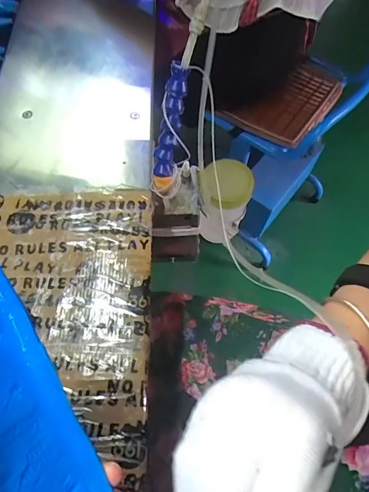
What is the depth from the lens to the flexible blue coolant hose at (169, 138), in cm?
44.5
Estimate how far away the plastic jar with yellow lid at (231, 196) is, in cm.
55.6
